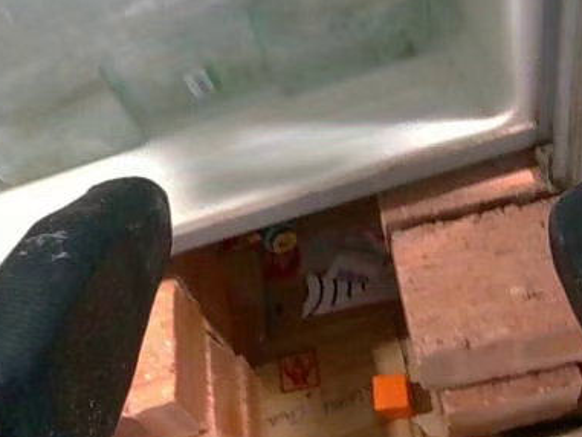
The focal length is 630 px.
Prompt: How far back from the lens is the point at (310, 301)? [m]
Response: I'd estimate 0.626 meters.

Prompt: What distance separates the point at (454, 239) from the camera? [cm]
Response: I'd say 39.2 centimeters.

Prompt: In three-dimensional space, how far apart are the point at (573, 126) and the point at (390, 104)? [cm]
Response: approx 11.8 centimeters

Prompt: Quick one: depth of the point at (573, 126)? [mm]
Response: About 327 millimeters.

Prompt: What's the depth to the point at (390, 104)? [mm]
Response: About 403 millimeters from the camera.

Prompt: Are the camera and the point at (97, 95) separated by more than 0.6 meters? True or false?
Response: false

